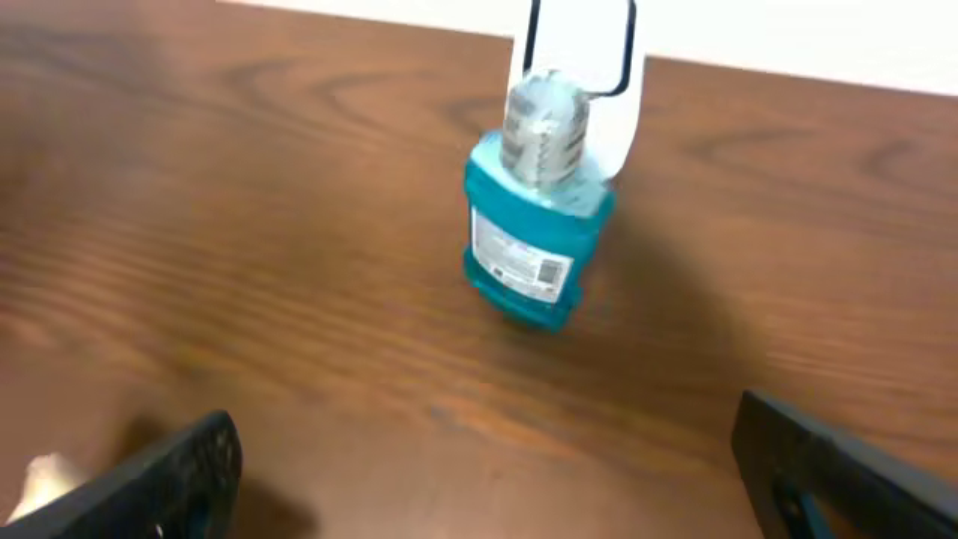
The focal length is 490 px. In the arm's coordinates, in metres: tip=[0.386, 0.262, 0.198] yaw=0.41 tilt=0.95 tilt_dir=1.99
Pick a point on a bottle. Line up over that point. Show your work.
Bottle: at (523, 238)
Where the gripper would land: (482, 510)
Gap right in the picture ≈ 0.019 m
Gap up in the picture ≈ 0.104 m
Picture right, in the arm's axes = (cos(yaw), sin(yaw)) = (cos(0.41), sin(0.41)) = (0.917, 0.399)
Picture up, in the arm's axes = (-sin(yaw), cos(yaw)) = (-0.399, 0.917)
Move = gap right × picture right + gap up × picture up = 0.019 × (0.917, 0.399) + 0.104 × (-0.399, 0.917) = (-0.024, 0.103) m
Target = tip + move = (0.386, 0.262) + (-0.024, 0.103) = (0.362, 0.365) m
Distance to move = √((-0.024)² + 0.103²) = 0.106 m
Lined up to begin with (within 0.02 m)? 0.106 ≥ 0.02, so no
